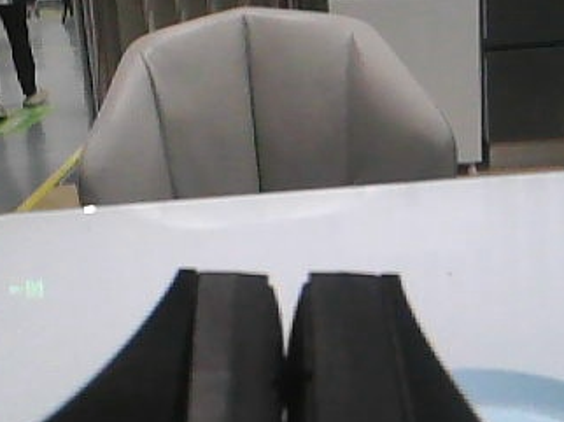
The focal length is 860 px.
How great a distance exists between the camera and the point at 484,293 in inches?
25.77

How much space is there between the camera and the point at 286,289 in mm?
692

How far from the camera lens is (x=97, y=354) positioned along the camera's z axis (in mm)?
610

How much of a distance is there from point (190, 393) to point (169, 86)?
3.609 feet

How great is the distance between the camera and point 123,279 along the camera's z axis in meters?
0.735

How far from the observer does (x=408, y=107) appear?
113.0cm

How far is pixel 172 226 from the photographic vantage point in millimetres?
859

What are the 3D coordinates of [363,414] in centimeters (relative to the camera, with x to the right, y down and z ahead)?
(0.8, 2.0, 8.8)

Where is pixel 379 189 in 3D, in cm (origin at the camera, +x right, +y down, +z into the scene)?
(10.4, -2.3, 91.6)

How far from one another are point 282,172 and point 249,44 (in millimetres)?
190

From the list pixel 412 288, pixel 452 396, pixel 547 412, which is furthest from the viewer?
pixel 412 288

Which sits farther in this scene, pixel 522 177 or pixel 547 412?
pixel 522 177

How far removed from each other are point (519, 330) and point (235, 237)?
30.4cm

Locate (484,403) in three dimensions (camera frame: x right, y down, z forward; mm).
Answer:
(118, 112, 515)

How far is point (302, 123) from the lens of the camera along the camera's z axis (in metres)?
1.196

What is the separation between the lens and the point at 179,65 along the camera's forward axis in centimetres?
117.3

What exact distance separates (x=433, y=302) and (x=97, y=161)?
1.870ft

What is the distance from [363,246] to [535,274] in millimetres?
154

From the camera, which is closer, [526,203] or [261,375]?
[261,375]

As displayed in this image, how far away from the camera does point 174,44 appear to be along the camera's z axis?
1.185m

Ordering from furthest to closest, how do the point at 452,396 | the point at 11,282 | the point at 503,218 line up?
the point at 503,218
the point at 11,282
the point at 452,396

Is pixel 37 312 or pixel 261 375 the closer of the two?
pixel 261 375

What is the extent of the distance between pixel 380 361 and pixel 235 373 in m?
0.016
